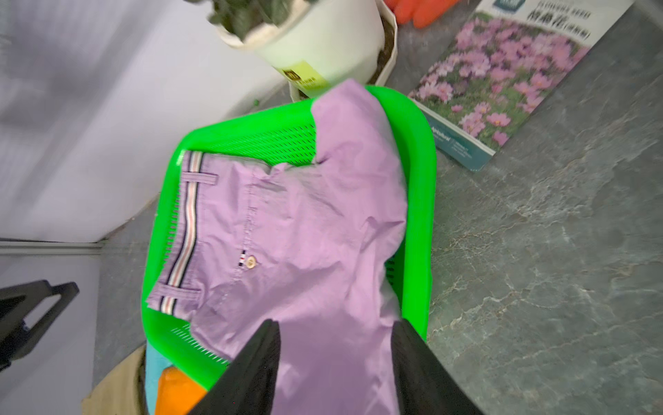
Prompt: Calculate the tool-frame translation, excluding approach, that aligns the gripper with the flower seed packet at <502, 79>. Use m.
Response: Right by 0.158 m, then up by 0.087 m.

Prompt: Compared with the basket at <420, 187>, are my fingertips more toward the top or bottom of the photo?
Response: Bottom.

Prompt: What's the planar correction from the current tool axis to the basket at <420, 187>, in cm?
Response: Right by 5.7 cm, then up by 2.7 cm.

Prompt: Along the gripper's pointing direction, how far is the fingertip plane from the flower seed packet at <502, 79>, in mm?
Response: About 181 mm.

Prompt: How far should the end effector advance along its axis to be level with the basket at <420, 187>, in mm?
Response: About 81 mm.

